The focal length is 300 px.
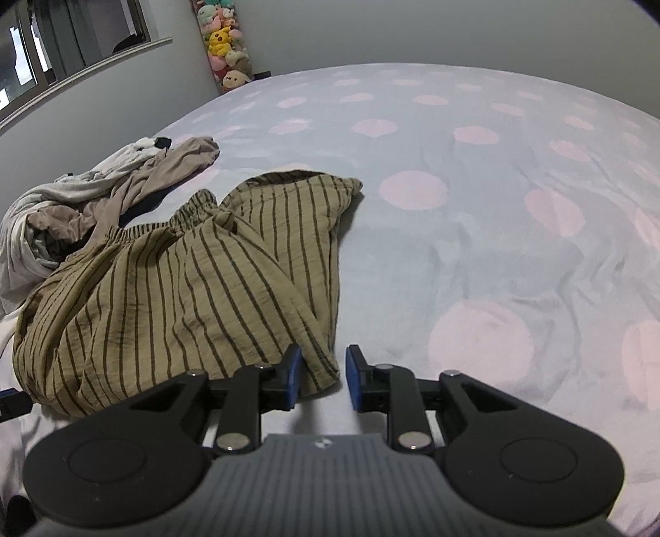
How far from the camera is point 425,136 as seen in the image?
1.160 ft

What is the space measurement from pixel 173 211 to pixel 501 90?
2.184ft

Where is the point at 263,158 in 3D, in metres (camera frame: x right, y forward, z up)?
(-0.082, 0.393, 0.166)

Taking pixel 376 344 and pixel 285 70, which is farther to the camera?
pixel 285 70

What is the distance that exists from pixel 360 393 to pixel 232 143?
484mm

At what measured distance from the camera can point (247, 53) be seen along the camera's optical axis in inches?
59.52

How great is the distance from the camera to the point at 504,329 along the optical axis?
166mm

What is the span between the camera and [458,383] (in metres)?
0.083

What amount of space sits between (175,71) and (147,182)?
158.0 cm

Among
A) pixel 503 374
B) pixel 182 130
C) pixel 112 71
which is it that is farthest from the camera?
pixel 112 71

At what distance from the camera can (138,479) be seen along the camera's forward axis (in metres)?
0.038

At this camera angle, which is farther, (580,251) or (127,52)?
(127,52)

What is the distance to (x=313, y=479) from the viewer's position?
45 mm

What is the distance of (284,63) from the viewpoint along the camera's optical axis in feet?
4.878

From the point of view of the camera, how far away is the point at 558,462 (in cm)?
3.9

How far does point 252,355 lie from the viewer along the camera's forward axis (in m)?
0.164

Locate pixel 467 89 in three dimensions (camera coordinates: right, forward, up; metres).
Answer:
(0.295, 0.499, 0.393)

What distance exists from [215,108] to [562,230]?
2.827 feet

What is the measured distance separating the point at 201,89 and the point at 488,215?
195.9 cm

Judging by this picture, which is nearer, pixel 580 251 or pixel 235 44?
pixel 580 251

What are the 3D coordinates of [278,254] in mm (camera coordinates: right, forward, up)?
(-33, 221, 19)

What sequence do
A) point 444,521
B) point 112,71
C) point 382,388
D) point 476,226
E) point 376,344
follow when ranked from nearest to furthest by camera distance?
point 444,521
point 382,388
point 376,344
point 476,226
point 112,71

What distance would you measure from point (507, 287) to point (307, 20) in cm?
175.2
